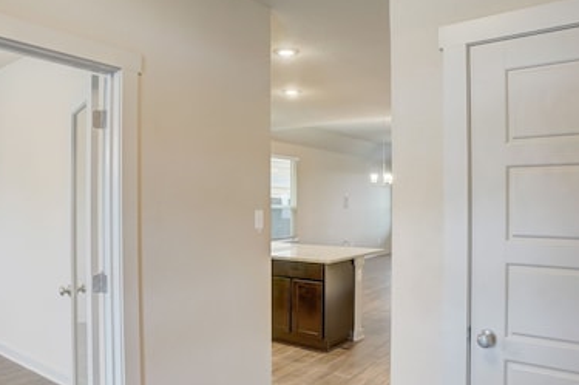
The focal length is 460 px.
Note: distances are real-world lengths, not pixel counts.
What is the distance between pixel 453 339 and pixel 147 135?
169 centimetres

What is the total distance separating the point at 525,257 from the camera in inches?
65.4

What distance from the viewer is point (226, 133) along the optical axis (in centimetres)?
276

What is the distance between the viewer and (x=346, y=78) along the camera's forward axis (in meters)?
5.07

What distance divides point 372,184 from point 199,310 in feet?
32.0

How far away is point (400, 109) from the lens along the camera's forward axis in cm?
194

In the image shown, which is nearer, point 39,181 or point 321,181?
point 39,181

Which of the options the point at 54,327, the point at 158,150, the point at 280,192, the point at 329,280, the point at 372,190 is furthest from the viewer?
the point at 372,190

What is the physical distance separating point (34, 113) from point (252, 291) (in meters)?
2.59

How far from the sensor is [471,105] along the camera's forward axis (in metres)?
1.77

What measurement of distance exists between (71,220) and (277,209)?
5.89 meters

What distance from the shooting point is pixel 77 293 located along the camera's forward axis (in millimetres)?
2588

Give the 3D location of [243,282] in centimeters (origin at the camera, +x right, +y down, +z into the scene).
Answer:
(-30, 57, 286)

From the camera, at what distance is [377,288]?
7.68m

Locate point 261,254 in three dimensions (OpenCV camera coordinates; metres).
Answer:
(-0.19, 0.42, 3.02)

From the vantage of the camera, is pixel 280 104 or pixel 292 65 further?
pixel 280 104

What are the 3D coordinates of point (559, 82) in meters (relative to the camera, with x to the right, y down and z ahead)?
(0.93, -0.38, 1.62)

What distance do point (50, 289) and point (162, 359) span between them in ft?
6.37

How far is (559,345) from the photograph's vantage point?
1604mm

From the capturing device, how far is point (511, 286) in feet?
5.54

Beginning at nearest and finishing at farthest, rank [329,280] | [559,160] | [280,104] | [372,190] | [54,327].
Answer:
[559,160]
[54,327]
[329,280]
[280,104]
[372,190]

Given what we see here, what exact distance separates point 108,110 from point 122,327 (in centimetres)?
104

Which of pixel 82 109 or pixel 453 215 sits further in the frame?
pixel 82 109
